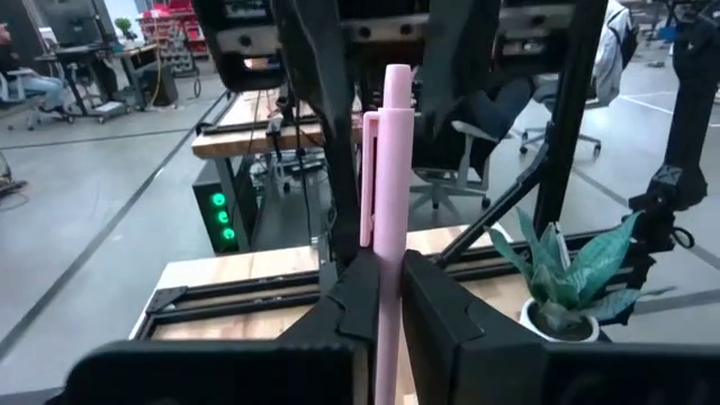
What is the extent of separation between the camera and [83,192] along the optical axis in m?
3.383

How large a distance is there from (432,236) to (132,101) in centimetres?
629.7

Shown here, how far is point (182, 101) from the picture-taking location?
572.9 cm

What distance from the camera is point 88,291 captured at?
2176mm

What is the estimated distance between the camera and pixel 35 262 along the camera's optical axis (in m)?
2.487

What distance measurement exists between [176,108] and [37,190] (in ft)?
8.101

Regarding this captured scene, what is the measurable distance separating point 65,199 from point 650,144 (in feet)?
17.568

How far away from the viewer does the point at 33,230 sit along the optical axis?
9.427ft

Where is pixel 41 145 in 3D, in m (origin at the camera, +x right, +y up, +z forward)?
(-4.188, 0.784, 4.700)

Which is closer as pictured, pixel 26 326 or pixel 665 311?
pixel 665 311

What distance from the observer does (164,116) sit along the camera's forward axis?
17.505 feet

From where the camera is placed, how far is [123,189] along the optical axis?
3.395 meters

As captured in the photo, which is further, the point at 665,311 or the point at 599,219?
the point at 599,219

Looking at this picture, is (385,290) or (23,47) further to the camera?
(23,47)

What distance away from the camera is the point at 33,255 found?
2557 mm

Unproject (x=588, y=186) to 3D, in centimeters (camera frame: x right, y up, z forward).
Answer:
(171.5, 14.9, 273.8)

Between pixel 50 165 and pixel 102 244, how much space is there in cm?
227.7
